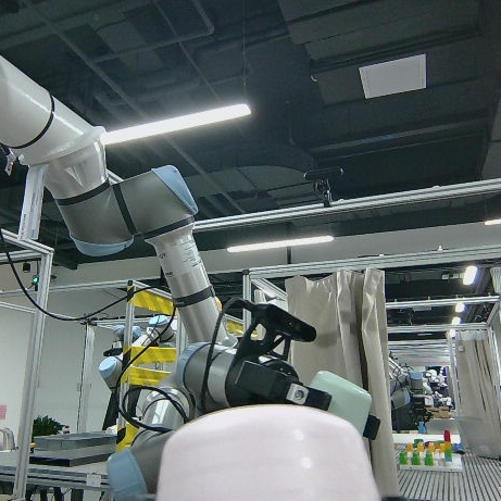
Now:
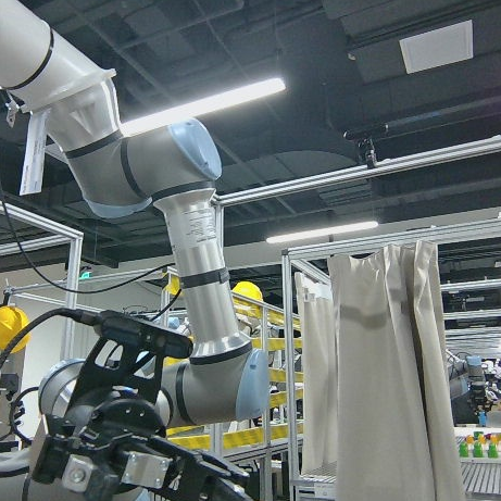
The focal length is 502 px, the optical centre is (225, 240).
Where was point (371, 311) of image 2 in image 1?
[323, 330]
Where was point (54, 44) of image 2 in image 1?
[55, 108]
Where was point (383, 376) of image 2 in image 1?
hidden
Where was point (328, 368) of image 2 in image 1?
hidden
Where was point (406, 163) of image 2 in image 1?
[359, 204]
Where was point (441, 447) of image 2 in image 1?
[381, 457]
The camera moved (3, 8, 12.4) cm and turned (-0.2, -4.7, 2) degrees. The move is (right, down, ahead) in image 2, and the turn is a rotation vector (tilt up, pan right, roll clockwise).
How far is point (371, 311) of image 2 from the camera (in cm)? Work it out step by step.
Same point in image 1: (323, 330)
Lens distortion: small
Corrected for the turn = (323, 330) rotated by (0.2, 4.7, -2) degrees = (370, 326)
Parallax in y = 326 − 311 = 15 px
Pixels from centre = 326 − 240 = 86 px
Depth = (focal length × move down − pixels from centre × move ahead) ÷ parallax = (502 × 8 − 86 × 12.4) ÷ 15 = (4016 − 1066.4) ÷ 15 = 2949.6 ÷ 15 = 196.6 cm
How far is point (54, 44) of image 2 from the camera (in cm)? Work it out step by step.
Same point in image 1: (55, 108)
Lens distortion: small
Corrected for the turn = (55, 108) rotated by (0.2, 4.7, -2) degrees = (95, 115)
Parallax in y = 115 − 44 = 71 px
Pixels from centre = 115 − 240 = -125 px
Depth = (focal length × move down − pixels from centre × move ahead) ÷ parallax = (502 × 8 − (-125) × 12.4) ÷ 71 = (4016 − (-1550)) ÷ 71 = 5566 ÷ 71 = 78.4 cm
